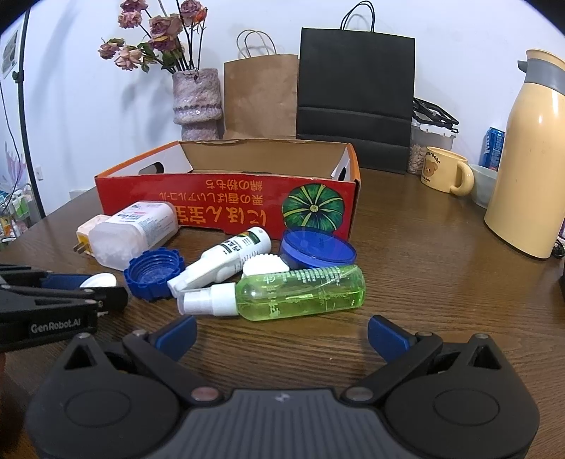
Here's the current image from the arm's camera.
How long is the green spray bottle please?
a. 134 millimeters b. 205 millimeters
a. 134 millimeters
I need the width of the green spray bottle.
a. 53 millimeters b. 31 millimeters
b. 31 millimeters
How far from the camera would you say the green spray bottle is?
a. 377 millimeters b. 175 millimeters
b. 175 millimeters
